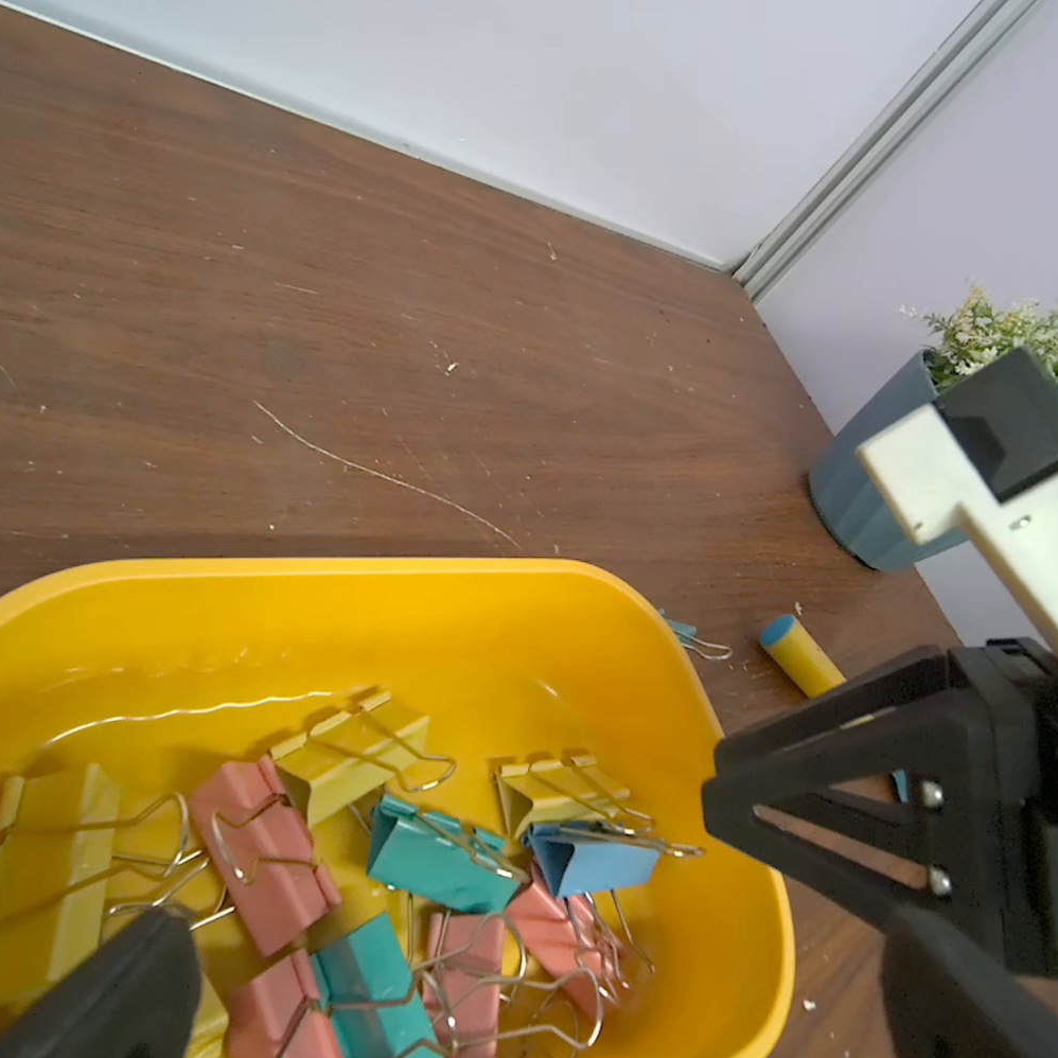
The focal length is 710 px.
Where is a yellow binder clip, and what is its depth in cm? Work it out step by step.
Position in the image: (362, 750)
Edges: (295, 800), (428, 722)
Apparent size = √((428 − 295)² + (800 − 722)²) = 154 px
True size ≈ 5.3 cm
Depth = focal length × true size ÷ apparent size = 710 × 5.3 ÷ 154 = 24.4 cm
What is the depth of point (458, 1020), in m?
0.224
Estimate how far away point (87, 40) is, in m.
0.389
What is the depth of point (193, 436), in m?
0.298
